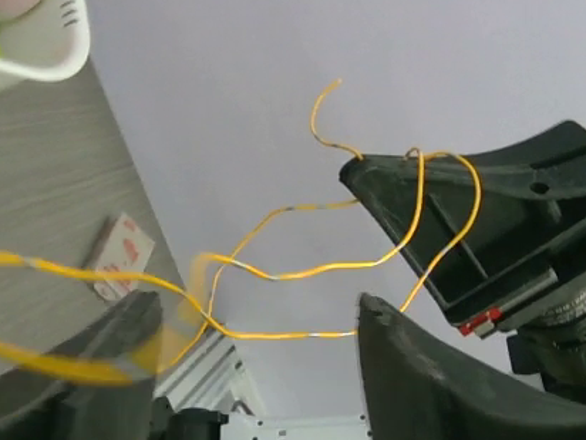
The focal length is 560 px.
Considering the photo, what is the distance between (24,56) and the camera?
1.925ft

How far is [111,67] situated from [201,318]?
0.42 meters

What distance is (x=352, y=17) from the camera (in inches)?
29.48

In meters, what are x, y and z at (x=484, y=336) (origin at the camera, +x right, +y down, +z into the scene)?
(0.088, 0.054, 0.258)

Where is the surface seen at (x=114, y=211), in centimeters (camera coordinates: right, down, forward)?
(-25.0, -1.2, 77.3)

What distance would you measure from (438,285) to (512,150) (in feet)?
0.24

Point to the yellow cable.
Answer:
(283, 336)

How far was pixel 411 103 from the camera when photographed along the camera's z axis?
751 millimetres

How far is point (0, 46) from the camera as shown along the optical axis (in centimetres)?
60.2

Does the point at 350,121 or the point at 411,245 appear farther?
the point at 350,121

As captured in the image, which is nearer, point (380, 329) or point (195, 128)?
point (380, 329)

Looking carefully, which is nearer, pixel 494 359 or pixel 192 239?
pixel 494 359

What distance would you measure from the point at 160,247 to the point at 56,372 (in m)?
0.78

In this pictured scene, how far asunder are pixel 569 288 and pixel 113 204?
2.121 feet

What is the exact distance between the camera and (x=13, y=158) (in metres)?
0.64

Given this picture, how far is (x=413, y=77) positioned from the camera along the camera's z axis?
74.3 centimetres

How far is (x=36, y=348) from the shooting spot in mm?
589

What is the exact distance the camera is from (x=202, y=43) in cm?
82.0
